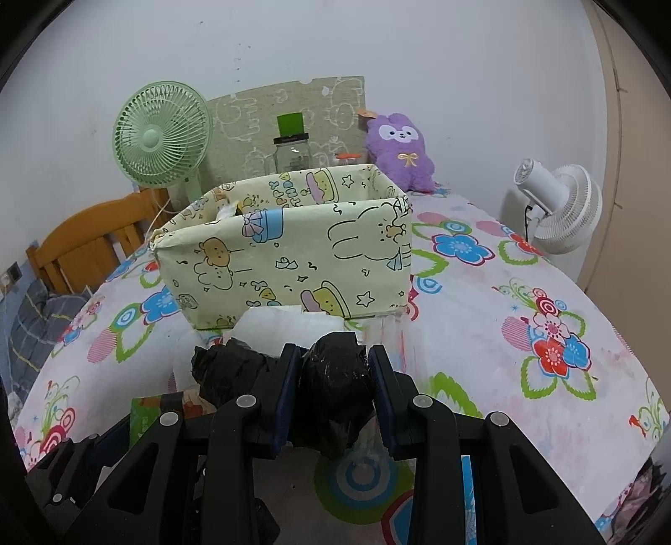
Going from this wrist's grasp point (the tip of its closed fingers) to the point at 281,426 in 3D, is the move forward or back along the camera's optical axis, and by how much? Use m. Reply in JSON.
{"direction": "back", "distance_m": 0.057}

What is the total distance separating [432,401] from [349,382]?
0.109ft

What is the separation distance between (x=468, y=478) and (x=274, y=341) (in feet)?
0.465

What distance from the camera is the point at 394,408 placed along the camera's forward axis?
7.3 centimetres

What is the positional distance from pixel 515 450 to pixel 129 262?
1.877 ft

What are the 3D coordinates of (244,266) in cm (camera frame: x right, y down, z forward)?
(-6.3, -1.4, 17.4)

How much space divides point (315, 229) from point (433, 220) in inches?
10.82

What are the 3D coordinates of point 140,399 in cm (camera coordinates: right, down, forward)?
(-12.5, 7.3, 12.1)

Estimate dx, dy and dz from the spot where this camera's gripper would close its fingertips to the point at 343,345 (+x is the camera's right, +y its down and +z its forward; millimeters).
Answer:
(3, -12, -24)

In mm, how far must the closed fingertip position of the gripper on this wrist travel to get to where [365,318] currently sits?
85

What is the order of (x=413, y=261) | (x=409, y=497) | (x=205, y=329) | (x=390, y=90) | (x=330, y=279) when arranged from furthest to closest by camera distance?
(x=390, y=90) → (x=413, y=261) → (x=205, y=329) → (x=330, y=279) → (x=409, y=497)

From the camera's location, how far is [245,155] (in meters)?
0.563

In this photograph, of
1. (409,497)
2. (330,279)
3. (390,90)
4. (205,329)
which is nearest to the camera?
(409,497)

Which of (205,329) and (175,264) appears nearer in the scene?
(175,264)

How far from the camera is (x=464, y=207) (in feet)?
1.355

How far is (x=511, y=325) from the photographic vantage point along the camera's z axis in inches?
7.10

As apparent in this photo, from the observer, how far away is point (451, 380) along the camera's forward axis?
0.498 feet

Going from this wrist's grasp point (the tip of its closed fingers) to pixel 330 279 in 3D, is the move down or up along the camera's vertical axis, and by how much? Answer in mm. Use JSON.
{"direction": "up", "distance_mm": 42}

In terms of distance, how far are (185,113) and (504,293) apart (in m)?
0.531

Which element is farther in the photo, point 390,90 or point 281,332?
point 390,90

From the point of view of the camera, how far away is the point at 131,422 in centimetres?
11.0

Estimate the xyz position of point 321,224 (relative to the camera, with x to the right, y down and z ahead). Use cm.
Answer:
(-0.7, -3.9, 15.7)

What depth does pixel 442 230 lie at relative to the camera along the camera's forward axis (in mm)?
336

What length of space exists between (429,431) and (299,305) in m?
0.146

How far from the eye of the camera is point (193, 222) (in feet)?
0.722

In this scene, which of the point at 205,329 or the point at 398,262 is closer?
the point at 398,262

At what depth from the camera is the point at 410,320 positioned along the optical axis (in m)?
0.203
